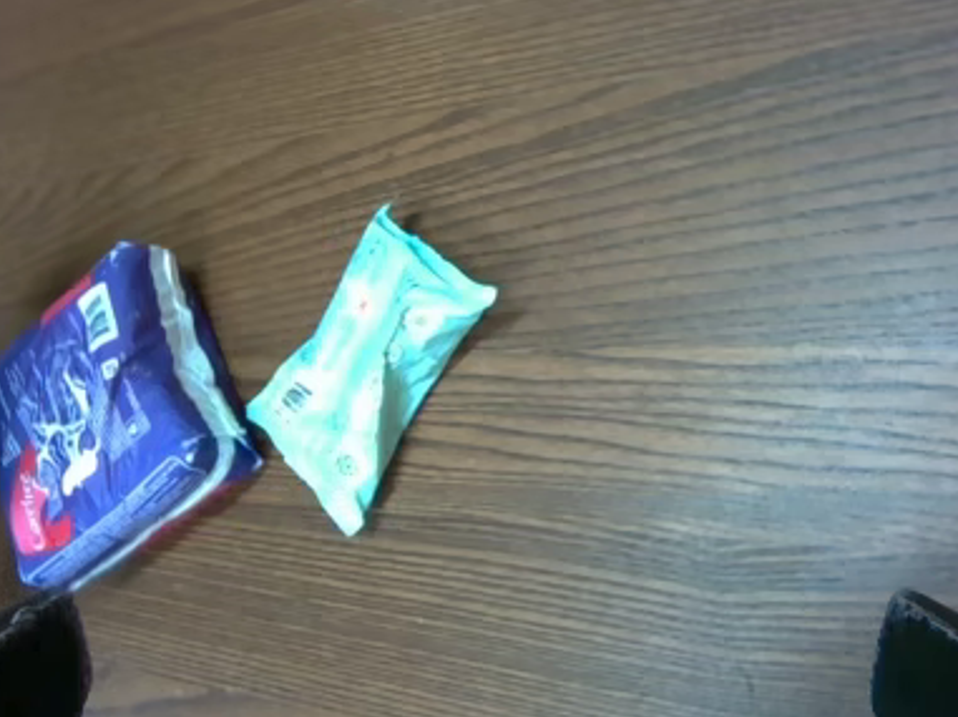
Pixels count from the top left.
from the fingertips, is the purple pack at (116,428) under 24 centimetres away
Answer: Nope.
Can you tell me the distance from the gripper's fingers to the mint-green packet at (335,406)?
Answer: 27.6 centimetres.
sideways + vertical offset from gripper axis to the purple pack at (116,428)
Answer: Left: 16.7 centimetres; down: 12.4 centimetres.
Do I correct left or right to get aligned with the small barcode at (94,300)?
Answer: Left.
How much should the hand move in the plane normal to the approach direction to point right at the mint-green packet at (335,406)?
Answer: Left: 6.4 centimetres; down: 10.8 centimetres.
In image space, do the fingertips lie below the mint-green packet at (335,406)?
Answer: Yep.
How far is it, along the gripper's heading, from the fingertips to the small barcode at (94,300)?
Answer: 29.4 centimetres.
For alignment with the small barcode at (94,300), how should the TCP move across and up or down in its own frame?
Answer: Left: 18.7 centimetres; down: 7.8 centimetres.
